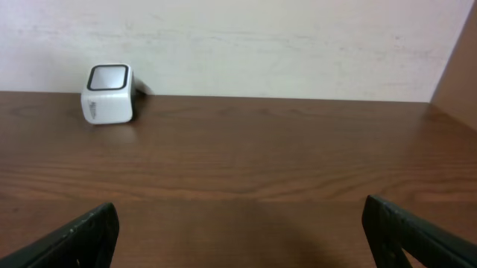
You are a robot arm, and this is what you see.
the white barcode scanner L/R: left
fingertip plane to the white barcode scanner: 369 millimeters
